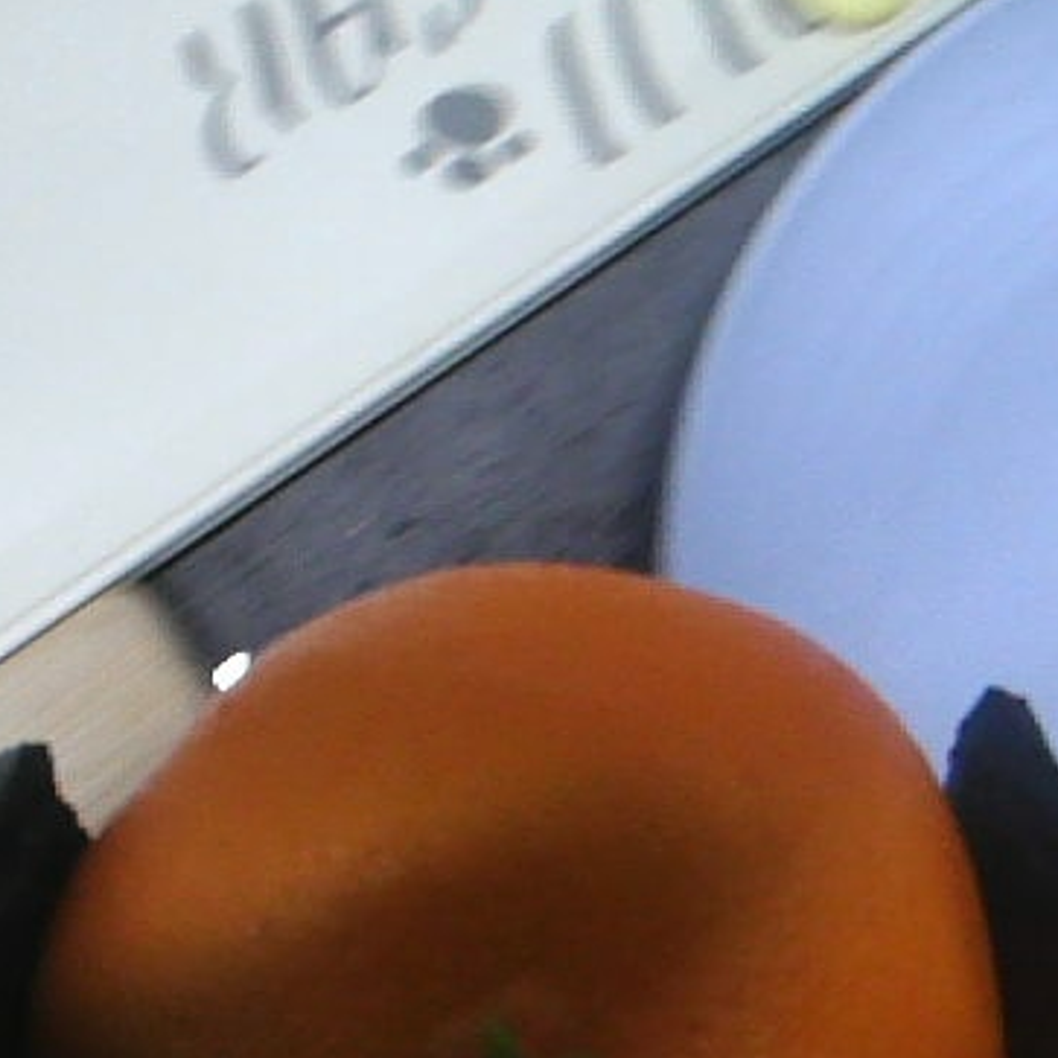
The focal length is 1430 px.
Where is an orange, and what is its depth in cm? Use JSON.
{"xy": [529, 966], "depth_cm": 8.9}
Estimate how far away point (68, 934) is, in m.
0.100
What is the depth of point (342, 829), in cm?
9.2
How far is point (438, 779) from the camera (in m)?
0.093
